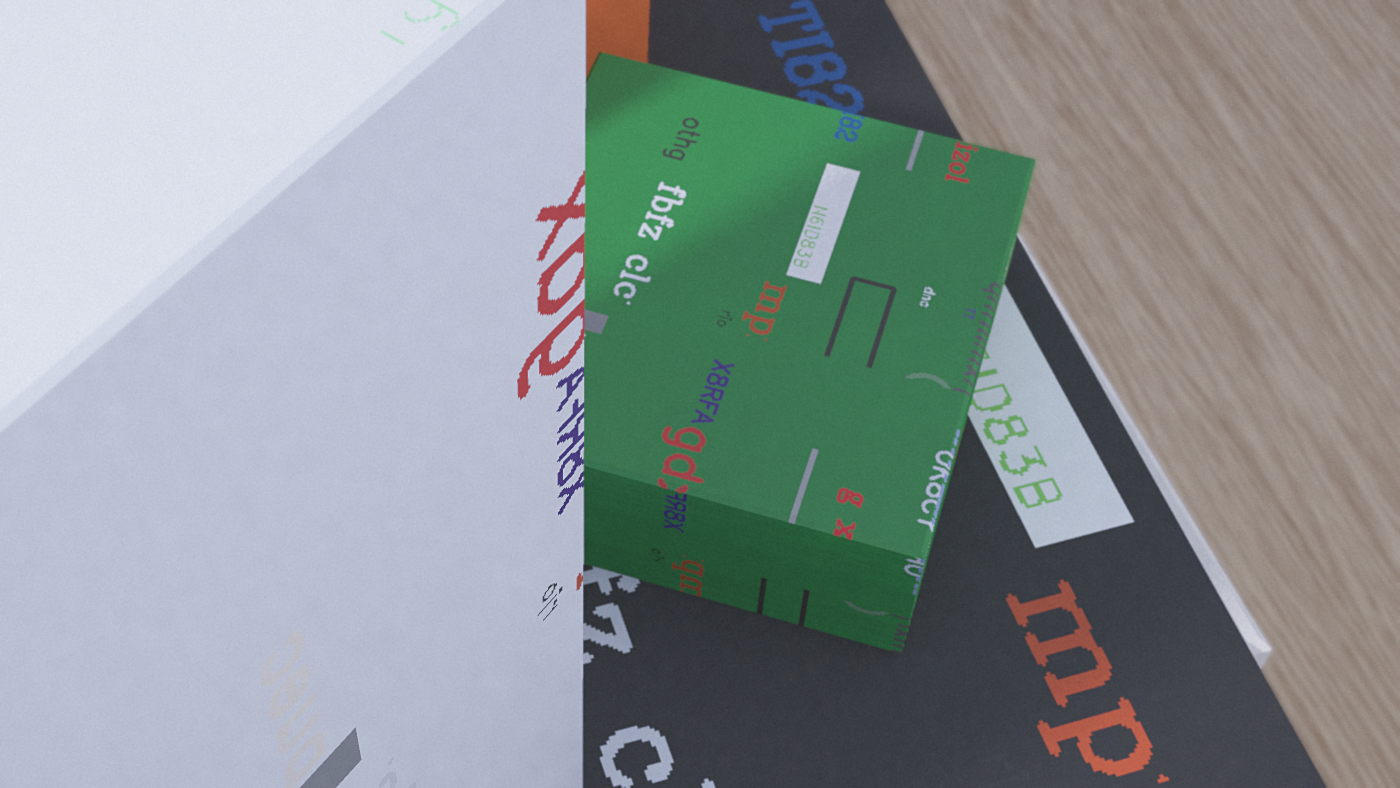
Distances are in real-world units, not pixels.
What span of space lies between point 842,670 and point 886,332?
53 mm

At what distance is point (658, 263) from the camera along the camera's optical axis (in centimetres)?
32.6

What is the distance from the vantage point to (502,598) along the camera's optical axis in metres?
0.23

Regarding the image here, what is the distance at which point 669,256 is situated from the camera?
1.073ft

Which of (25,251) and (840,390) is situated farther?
(840,390)

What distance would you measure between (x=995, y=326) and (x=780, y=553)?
2.98 inches

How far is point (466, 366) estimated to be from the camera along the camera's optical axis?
19.3 cm

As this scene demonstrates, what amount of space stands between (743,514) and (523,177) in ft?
0.41

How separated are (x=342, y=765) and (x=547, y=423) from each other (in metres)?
0.04

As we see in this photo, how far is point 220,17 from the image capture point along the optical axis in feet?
0.53

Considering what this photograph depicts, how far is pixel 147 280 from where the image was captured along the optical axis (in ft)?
0.47

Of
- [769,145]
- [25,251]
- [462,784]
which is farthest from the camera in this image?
[769,145]

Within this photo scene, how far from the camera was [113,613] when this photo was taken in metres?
0.16

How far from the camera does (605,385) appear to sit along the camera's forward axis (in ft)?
1.02

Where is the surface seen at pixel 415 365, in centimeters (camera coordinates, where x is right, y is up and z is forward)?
(-2.6, 0.3, 18.4)

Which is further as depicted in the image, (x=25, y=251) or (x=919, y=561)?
(x=919, y=561)

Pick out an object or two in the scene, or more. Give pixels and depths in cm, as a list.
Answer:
- box [780,342]: 31.7 cm

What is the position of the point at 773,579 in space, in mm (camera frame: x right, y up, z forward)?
(11, -28, 311)
